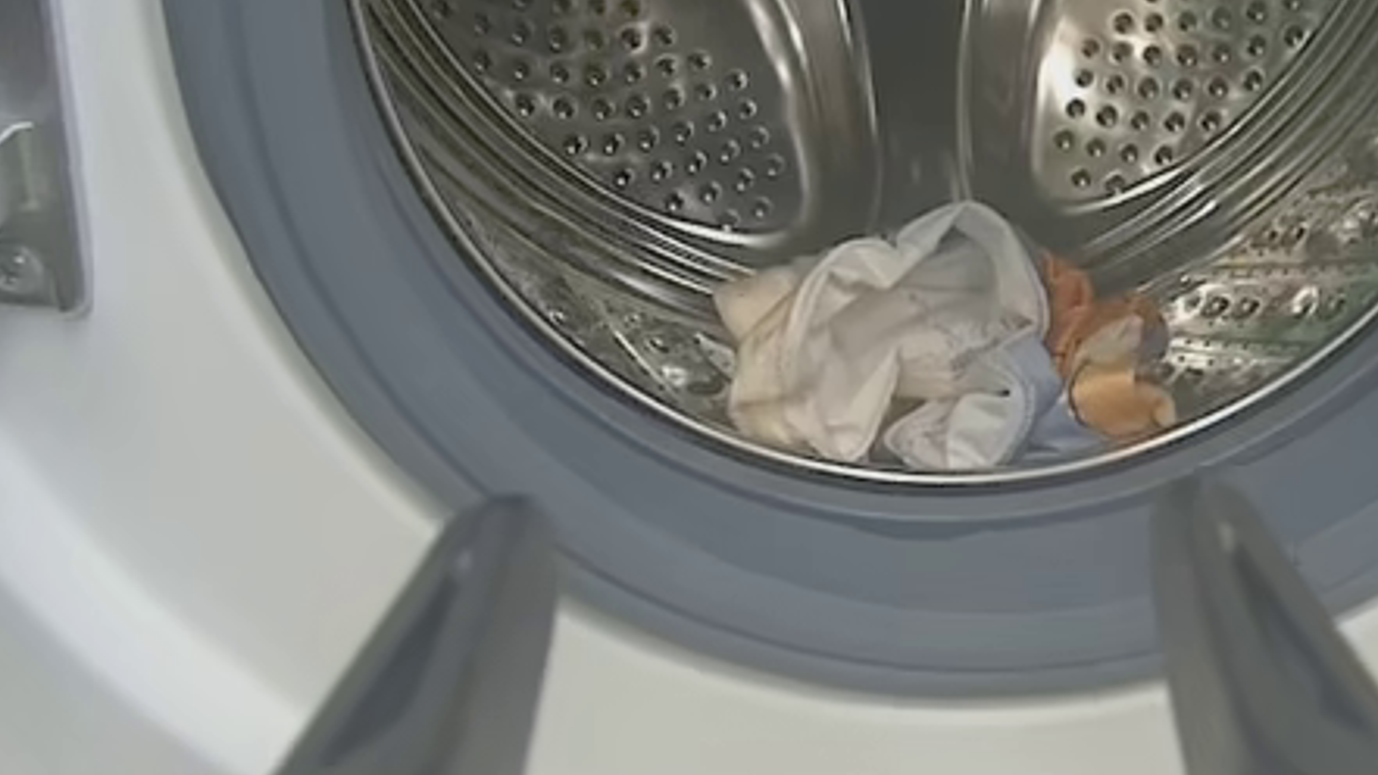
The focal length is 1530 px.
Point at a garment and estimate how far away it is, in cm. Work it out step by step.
Location: (873, 326)
Endpoints: (736, 363), (1037, 328)
Apparent span = sqrt((1037 - 736)^2 + (363 - 328)^2) = 303 px
Actual span: about 9.2 cm
Depth = focal length * actual span / apparent span = 1530 * 9.2 / 303 = 46.5 cm
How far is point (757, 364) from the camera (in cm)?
44.8
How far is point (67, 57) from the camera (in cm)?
28.4
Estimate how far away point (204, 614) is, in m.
0.344
